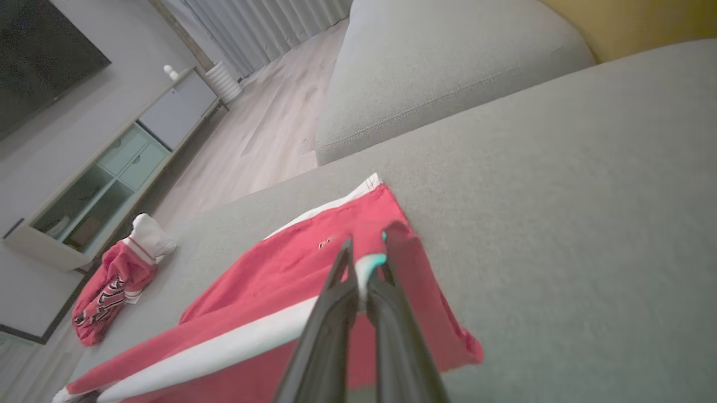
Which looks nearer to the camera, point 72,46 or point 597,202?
point 597,202

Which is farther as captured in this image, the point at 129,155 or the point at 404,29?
the point at 129,155

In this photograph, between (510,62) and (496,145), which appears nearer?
(496,145)

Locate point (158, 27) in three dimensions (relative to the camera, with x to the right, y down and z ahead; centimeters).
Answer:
(-200.6, -197.1, 265.1)

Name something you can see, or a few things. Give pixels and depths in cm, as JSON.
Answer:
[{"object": "garment", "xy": [269, 279], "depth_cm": 30.4}, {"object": "low cabinet", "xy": [111, 168], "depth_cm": 180.1}]

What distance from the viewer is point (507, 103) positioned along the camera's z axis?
0.350 metres

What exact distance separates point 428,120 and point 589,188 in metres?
0.349

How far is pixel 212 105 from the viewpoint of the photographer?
269.8 cm

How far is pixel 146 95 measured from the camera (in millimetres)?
2441

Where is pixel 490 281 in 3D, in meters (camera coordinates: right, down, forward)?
(0.103, 0.045, 0.216)

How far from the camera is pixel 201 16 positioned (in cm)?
315.7

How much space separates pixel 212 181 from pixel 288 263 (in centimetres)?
178.1

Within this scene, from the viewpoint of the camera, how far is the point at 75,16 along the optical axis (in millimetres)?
2011

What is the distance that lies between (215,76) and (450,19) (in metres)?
3.039

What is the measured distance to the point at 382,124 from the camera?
55.2 centimetres

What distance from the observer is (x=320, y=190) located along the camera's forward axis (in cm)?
41.4

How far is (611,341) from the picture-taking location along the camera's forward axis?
164 mm

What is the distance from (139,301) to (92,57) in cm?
271.2
